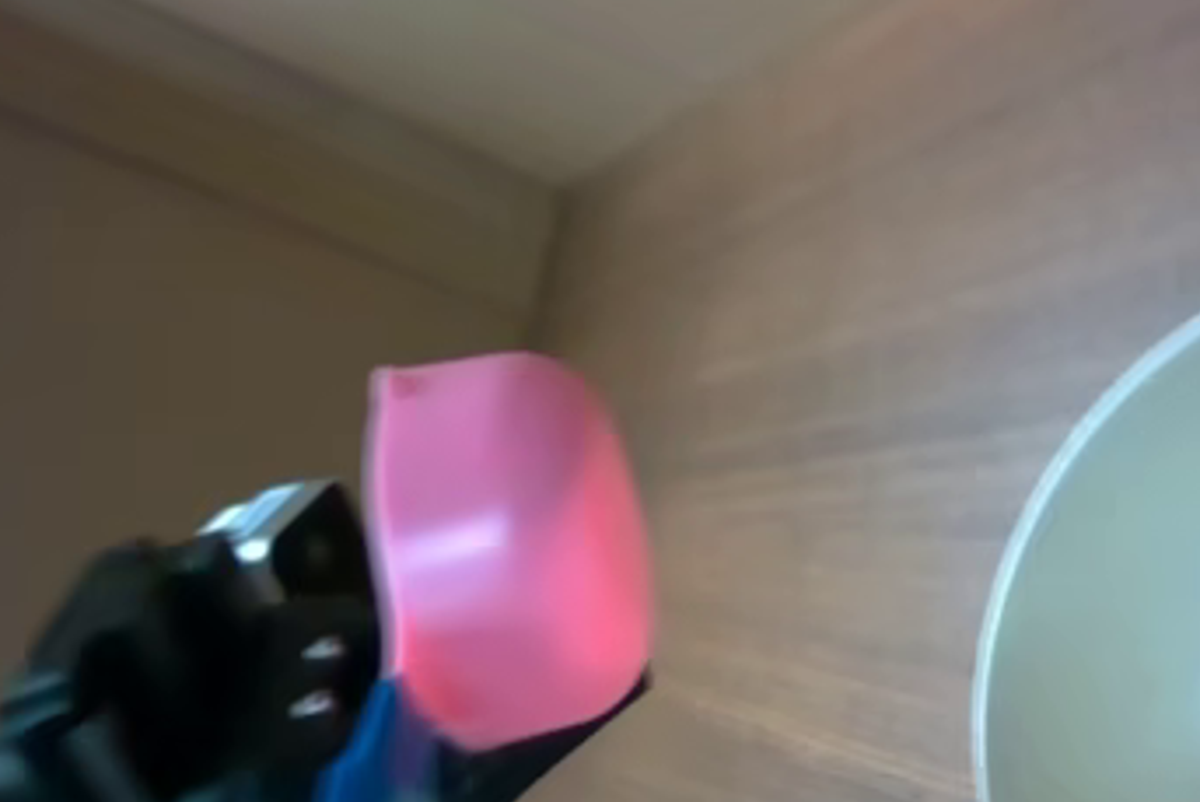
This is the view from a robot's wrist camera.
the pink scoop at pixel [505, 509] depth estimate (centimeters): 18.5
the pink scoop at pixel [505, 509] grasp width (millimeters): 46
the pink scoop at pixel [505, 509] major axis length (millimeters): 67
